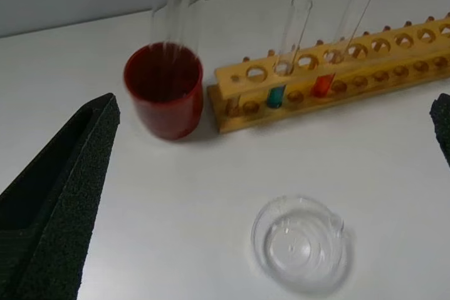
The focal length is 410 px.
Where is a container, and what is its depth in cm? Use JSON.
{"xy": [300, 242], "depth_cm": 43.0}
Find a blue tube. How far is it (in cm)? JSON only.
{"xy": [278, 86], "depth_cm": 43.1}
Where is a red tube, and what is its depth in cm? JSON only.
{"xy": [326, 81], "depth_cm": 48.1}
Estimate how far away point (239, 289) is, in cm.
40.7
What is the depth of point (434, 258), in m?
0.426
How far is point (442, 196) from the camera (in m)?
0.461
